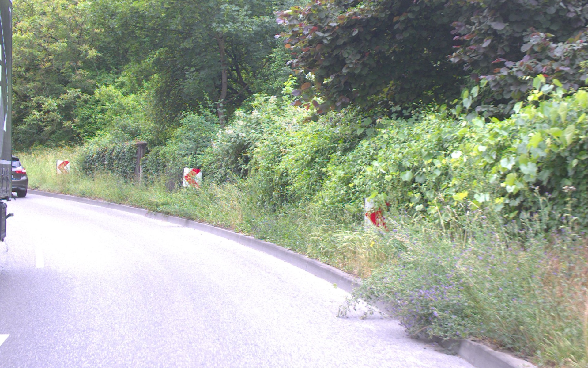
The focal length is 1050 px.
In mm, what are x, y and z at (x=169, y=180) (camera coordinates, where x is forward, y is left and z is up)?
(31516, 3675, -16)

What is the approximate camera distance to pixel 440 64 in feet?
54.4

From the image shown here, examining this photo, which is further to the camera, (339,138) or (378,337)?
(339,138)

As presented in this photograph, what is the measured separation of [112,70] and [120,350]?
138 feet

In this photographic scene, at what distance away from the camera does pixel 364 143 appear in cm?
1786

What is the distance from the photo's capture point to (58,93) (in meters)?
49.4

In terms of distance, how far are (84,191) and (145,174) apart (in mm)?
2811

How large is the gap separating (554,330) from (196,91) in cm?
2343

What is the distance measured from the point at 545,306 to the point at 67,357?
3810mm

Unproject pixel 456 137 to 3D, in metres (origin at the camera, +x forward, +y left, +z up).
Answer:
(12.71, -1.99, 0.52)

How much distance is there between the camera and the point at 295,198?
21601 millimetres

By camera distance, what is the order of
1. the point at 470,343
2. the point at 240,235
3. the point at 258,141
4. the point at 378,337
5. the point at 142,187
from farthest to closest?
1. the point at 142,187
2. the point at 258,141
3. the point at 240,235
4. the point at 378,337
5. the point at 470,343

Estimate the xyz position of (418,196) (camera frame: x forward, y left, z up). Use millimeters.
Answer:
(13442, -1620, -203)

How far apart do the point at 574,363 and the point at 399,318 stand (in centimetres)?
332

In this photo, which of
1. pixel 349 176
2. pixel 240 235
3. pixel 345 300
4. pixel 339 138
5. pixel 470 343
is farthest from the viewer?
pixel 240 235

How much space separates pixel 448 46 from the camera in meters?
16.0

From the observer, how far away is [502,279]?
7.75 m

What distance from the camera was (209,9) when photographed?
2831 cm

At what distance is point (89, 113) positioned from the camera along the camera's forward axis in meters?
47.6

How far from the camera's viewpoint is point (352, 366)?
8.25 m

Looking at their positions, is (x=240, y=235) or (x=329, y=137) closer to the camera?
(x=329, y=137)

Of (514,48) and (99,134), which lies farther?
(99,134)

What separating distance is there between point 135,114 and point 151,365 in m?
34.9
